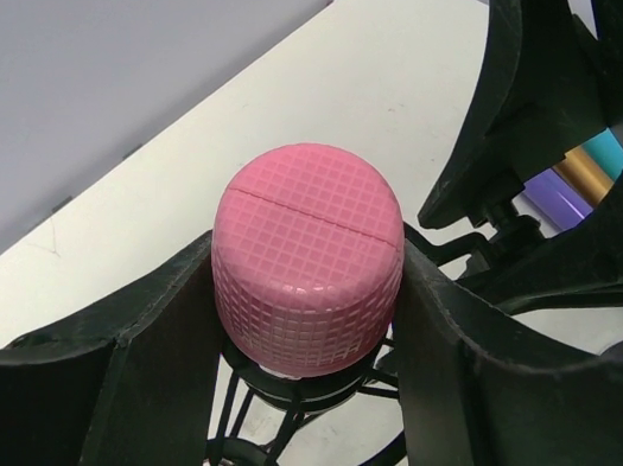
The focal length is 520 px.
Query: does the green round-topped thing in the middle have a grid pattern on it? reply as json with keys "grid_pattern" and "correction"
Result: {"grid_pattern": true, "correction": "it's pink, not green"}
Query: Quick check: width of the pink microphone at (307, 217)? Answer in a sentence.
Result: Side to side, the width of the pink microphone at (307, 217) is about 0.039 m.
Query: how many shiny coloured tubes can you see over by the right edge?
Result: three
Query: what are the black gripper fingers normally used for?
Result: grabbing and holding things
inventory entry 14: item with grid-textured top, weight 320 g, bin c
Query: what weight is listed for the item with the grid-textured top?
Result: 320 g
